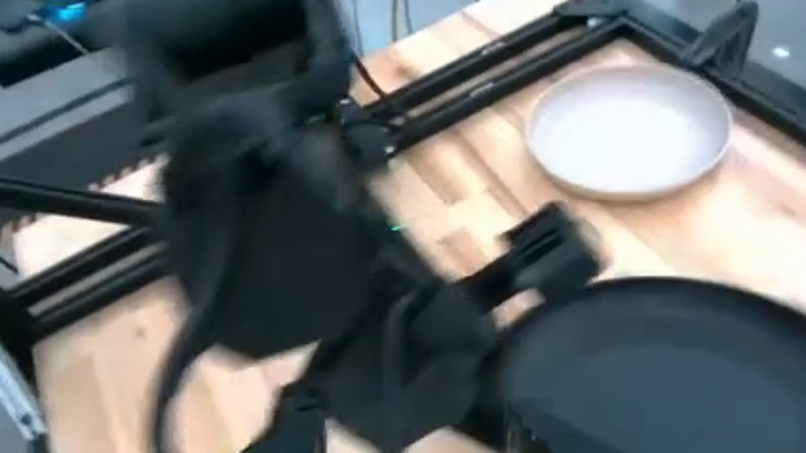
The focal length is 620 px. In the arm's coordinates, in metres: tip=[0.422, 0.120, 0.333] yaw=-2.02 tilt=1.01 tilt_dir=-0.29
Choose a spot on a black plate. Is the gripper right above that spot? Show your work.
Black plate: pixel (696, 400)
Going straight down, the gripper lands: below the picture
Offset right in the picture ≈ 0.111 m
Offset up in the picture ≈ 0.106 m
Picture right, in the arm's axes = (cos(yaw), sin(yaw)) = (cos(-2.02), sin(-2.02)) = (-0.434, -0.901)
Picture up, in the arm's axes = (-sin(yaw), cos(yaw)) = (0.901, -0.434)
Move = offset right * picture right + offset up * picture up = 0.111 * (-0.434, -0.901) + 0.106 * (0.901, -0.434) = (0.047, -0.146) m
Target = tip + move = (0.422, 0.120) + (0.047, -0.146) = (0.469, -0.026) m
Length of the move = sqrt(0.047^2 + (-0.146)^2) = 0.153 m
Lined up (within 0.02 m)? 0.153 >= 0.02, so no
